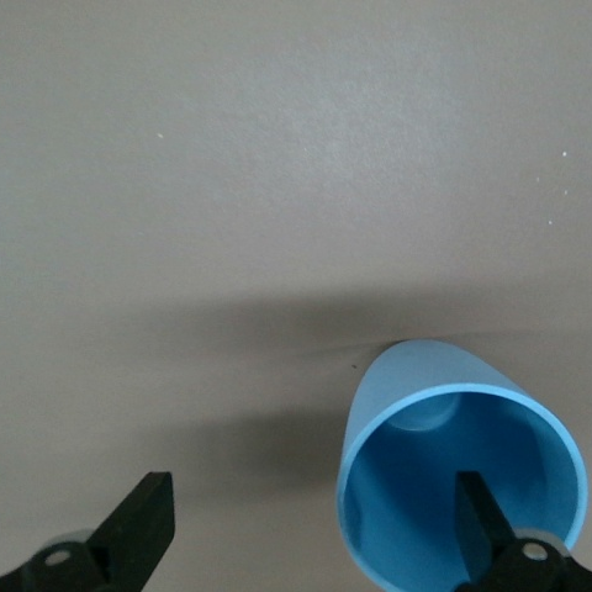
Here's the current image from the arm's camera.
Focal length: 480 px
Q1. Check whether the end effector's approach axis comes within 3 cm of the blue cup seen at (435, 413). Yes or no?
A1. No.

Q2. In the direction the gripper is pointing, how far off is the blue cup seen at (435, 413) (centimetres)?
A2. Around 8.2 cm.

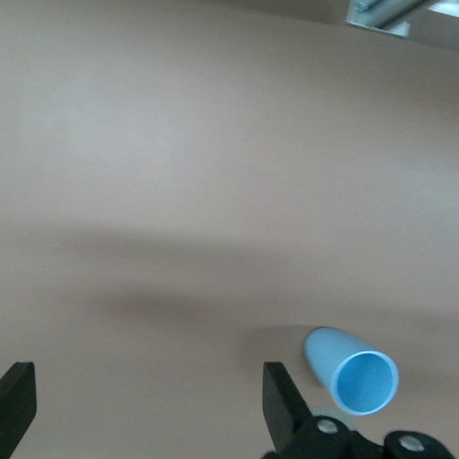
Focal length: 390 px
Q3. In the direction the gripper is pointing, how far off is the blue cup seen at (360, 376) (centimetres)?
A3. Around 31.3 cm.

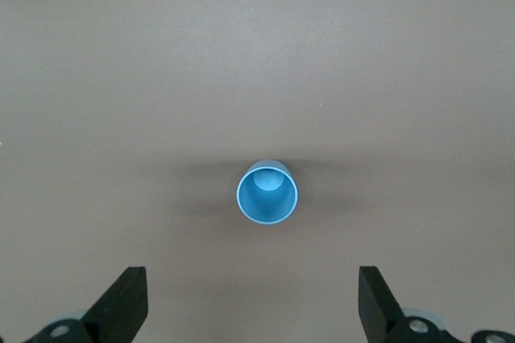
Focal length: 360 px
Q4. In the direction the gripper is pointing, how far off is the blue cup seen at (266, 190) (centimetres)?
A4. Around 40.0 cm.

